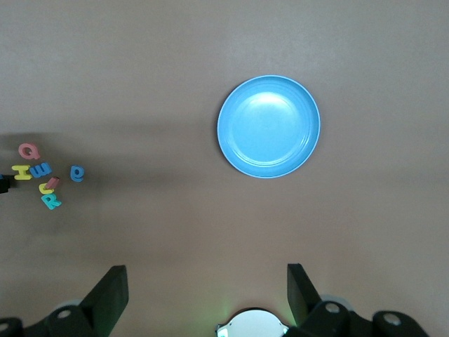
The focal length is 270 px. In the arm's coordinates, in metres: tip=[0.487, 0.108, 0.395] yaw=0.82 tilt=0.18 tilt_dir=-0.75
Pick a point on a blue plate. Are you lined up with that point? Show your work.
Blue plate: at (269, 119)
Spot straight below the gripper: (218, 144)
Offset right in the image ~ 0.100 m
Offset up in the image ~ 0.044 m
Image right, in the arm's axes = (cos(yaw), sin(yaw)) = (cos(0.82), sin(0.82)) = (0.682, 0.731)
Image up, in the arm's axes = (-sin(yaw), cos(yaw)) = (-0.731, 0.682)
Move = offset right * image right + offset up * image up = 0.100 * (0.682, 0.731) + 0.044 * (-0.731, 0.682) = (0.036, 0.103) m
New position = tip + move = (0.487, 0.108) + (0.036, 0.103) = (0.523, 0.211) m
Length of the move = sqrt(0.036**2 + 0.103**2) = 0.109 m
Lined up (within 0.02 m)? 0.109 >= 0.02, so no
